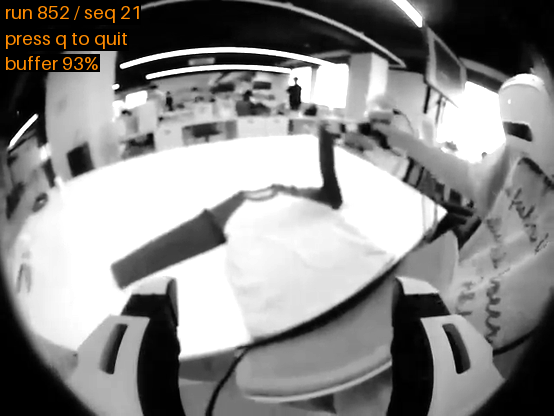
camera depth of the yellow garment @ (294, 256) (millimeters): 395
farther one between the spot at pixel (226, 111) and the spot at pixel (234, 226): spot at pixel (226, 111)
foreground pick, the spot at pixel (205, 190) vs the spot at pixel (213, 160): spot at pixel (205, 190)
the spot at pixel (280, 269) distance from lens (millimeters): 363
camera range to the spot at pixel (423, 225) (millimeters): 511
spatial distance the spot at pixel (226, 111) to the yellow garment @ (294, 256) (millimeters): 2529
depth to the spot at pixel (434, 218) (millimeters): 548
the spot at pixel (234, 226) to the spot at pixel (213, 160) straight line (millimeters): 527
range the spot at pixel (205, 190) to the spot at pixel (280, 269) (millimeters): 405
